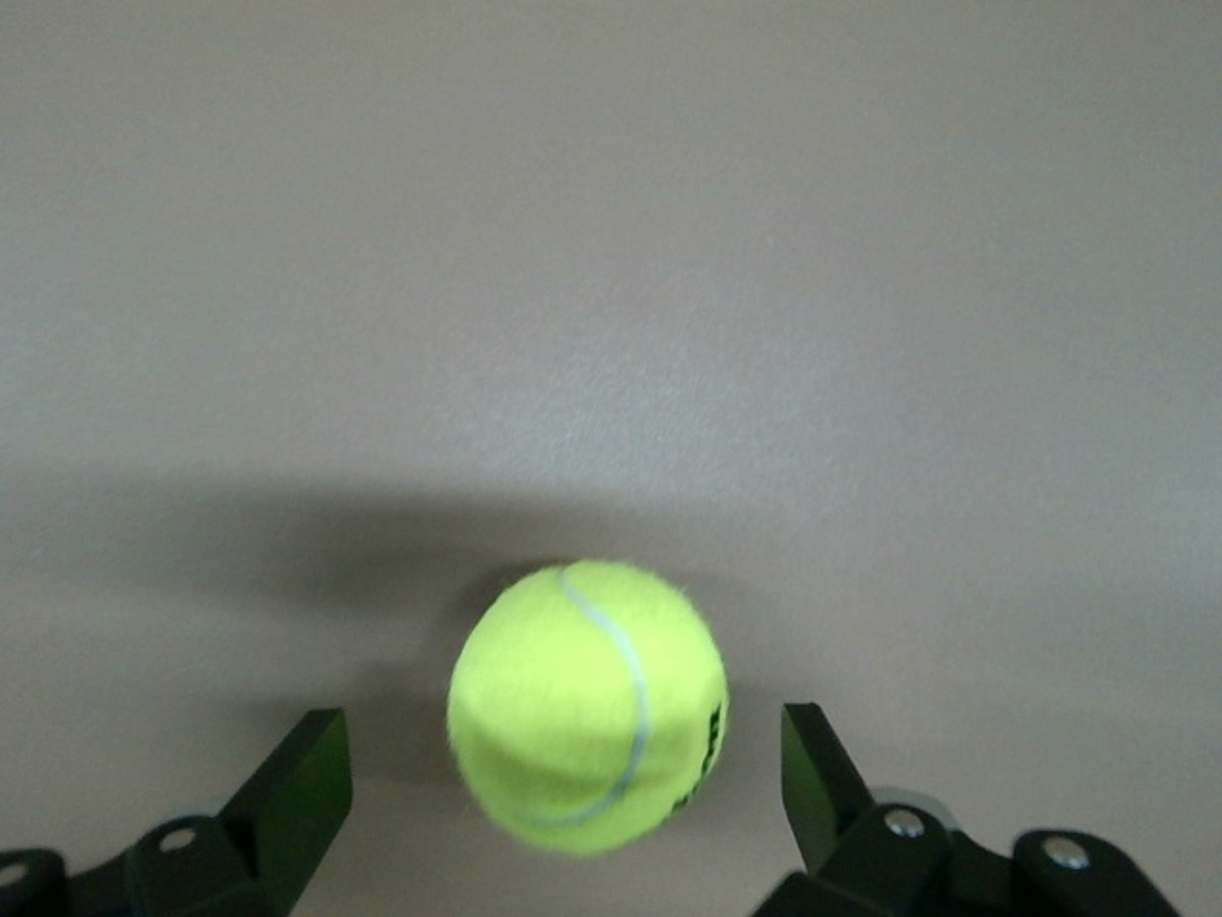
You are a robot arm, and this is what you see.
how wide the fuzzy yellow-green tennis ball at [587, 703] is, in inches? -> 2.4
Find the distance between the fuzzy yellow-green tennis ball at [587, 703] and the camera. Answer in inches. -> 6.1
